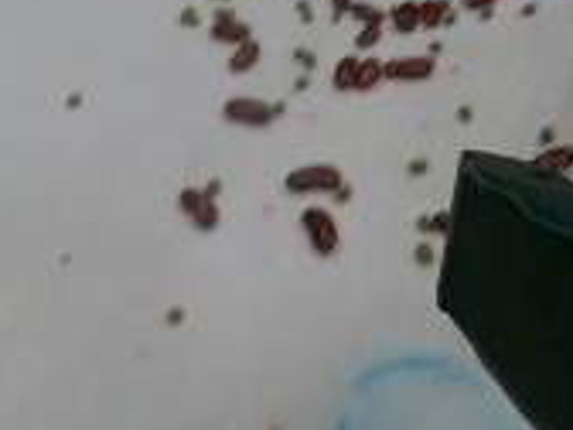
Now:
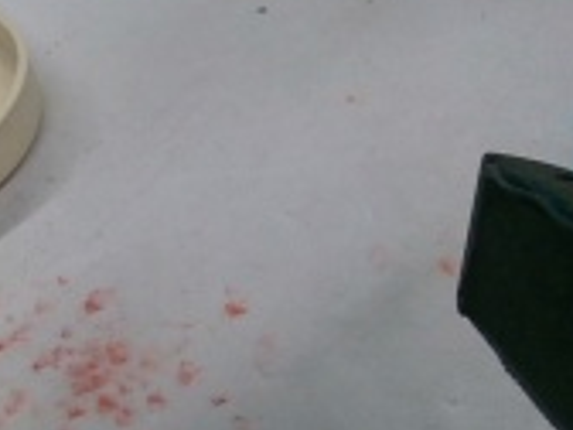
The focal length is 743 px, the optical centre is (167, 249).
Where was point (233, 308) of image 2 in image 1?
out of view
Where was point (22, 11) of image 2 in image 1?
out of view
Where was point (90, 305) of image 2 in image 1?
out of view
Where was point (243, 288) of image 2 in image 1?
out of view
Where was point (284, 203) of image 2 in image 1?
out of view
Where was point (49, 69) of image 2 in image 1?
out of view
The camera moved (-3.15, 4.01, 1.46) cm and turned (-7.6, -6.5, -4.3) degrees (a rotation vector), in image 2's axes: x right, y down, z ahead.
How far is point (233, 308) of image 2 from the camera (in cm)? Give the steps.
In image 1: out of view, so can't triangulate
Estimated depth: about 16.1 cm
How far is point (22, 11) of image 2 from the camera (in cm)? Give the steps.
In image 1: out of view, so can't triangulate
Estimated depth: about 23.5 cm
